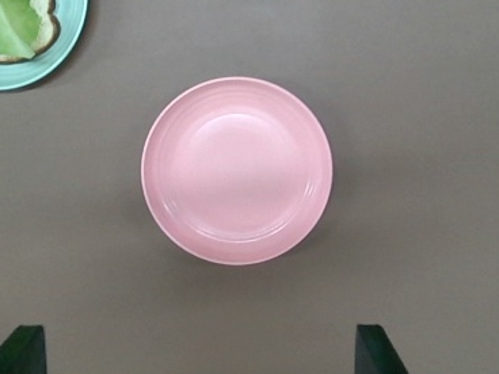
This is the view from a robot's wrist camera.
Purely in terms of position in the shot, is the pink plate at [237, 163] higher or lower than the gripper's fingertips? Higher.
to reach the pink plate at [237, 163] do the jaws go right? Yes.
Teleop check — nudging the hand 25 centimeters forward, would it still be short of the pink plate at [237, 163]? Yes.
